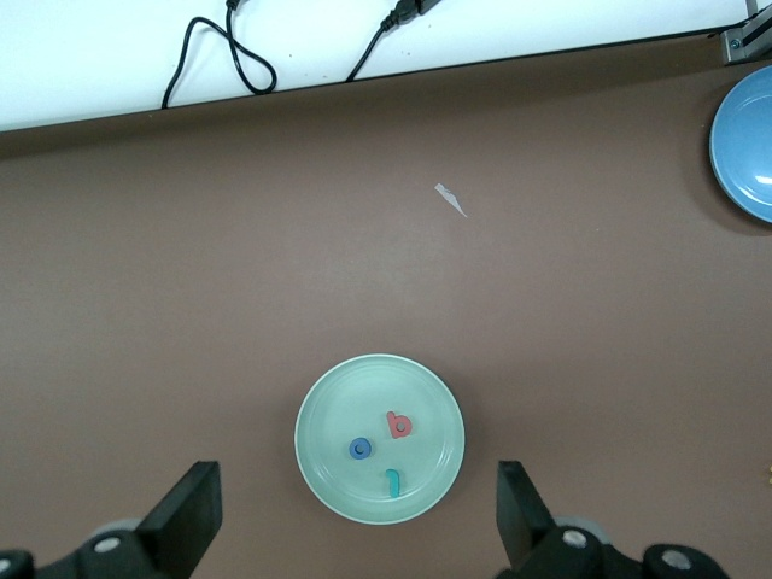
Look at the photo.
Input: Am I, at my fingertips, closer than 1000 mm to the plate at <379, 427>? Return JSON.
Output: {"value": true}
